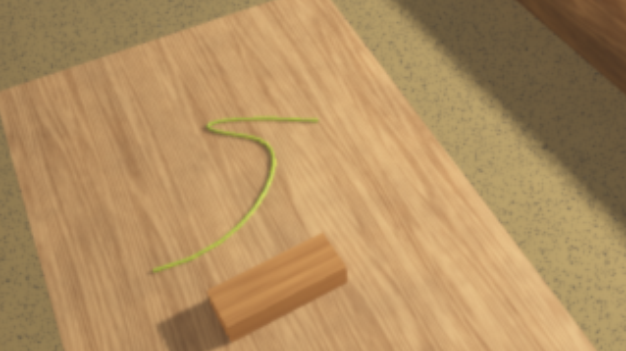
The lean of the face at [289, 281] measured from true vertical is 89°.
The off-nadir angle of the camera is 39°.
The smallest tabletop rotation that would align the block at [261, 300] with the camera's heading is 66°.
